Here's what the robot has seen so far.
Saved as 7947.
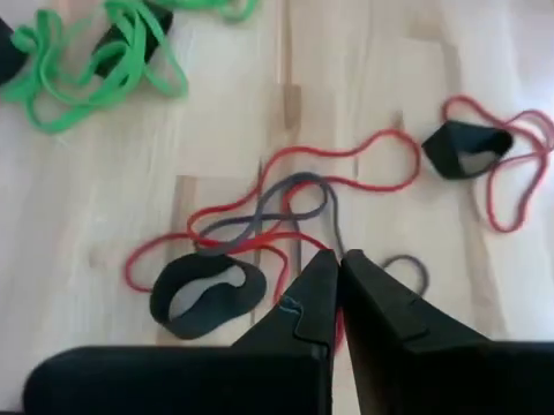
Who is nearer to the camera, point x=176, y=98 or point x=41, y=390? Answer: Point x=41, y=390.
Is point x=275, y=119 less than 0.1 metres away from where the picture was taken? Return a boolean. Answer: False
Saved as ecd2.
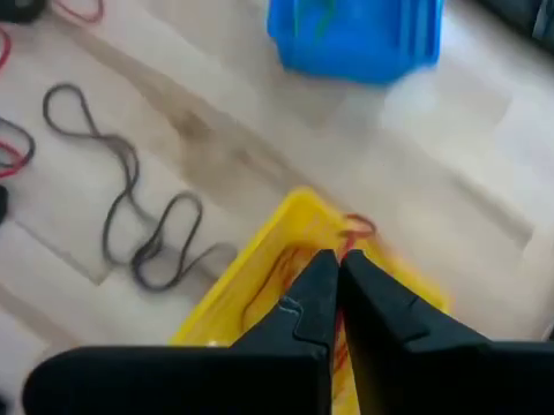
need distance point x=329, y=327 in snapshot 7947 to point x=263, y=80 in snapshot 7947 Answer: About 0.191 metres.
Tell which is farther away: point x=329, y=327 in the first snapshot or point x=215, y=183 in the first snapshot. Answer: Point x=215, y=183 in the first snapshot.
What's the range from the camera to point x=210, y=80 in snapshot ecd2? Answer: About 0.285 metres.
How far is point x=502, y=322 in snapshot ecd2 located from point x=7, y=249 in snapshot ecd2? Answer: About 0.342 metres.
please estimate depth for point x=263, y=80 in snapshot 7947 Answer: About 0.227 metres.
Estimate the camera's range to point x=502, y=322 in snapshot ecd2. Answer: About 0.260 metres.
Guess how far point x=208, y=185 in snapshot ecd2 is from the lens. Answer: About 0.270 metres.
